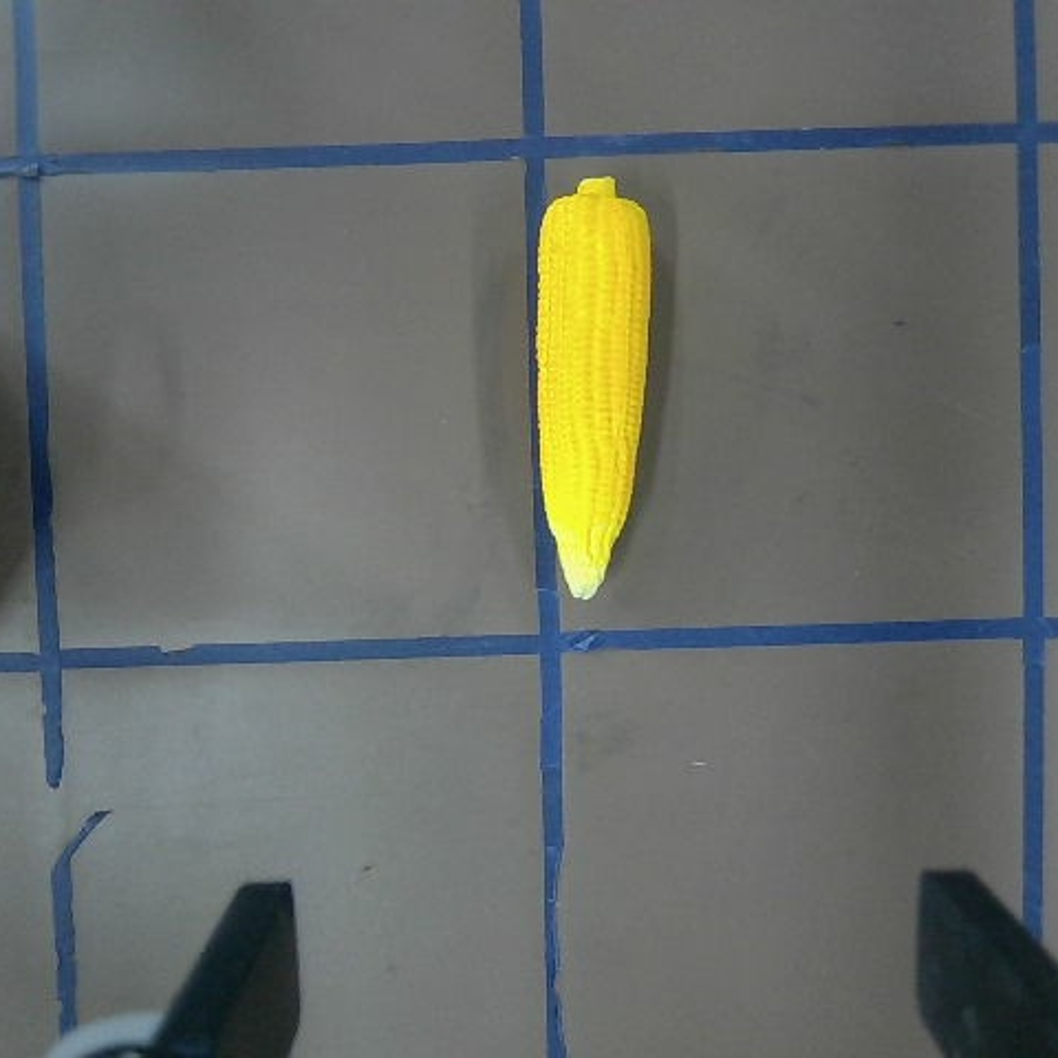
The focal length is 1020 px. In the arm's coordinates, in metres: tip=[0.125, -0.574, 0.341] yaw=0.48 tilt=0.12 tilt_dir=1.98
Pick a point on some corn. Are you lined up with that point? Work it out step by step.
Corn: pixel (596, 243)
Going straight down, the gripper lands at: (551, 660)
Error right in the picture: about 0.022 m
Error up in the picture: about 0.186 m
Picture right, in the arm's axes = (cos(yaw), sin(yaw)) = (cos(0.48), sin(0.48)) = (0.887, 0.462)
Picture up, in the arm's axes = (-sin(yaw), cos(yaw)) = (-0.462, 0.887)
Move = error right * picture right + error up * picture up = 0.022 * (0.887, 0.462) + 0.186 * (-0.462, 0.887) = (-0.066, 0.175) m
Goal = tip + move = (0.125, -0.574) + (-0.066, 0.175) = (0.059, -0.399) m
Length of the move = sqrt((-0.066)^2 + 0.175^2) = 0.187 m
Lined up (within 0.02 m)? 0.187 >= 0.02, so no
